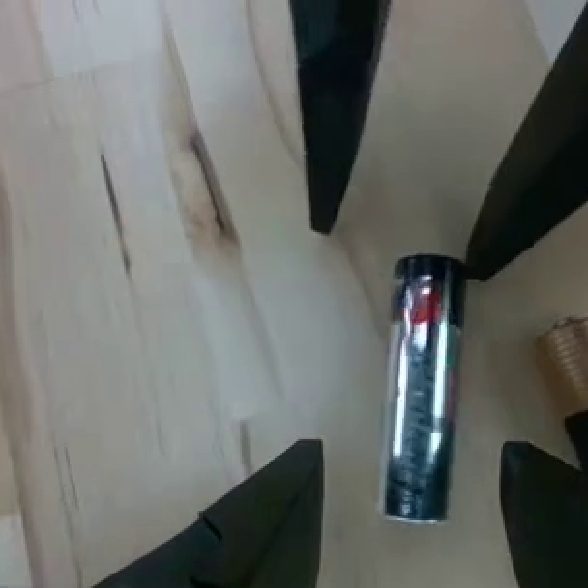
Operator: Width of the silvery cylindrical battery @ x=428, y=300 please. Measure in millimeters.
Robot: around 13 mm
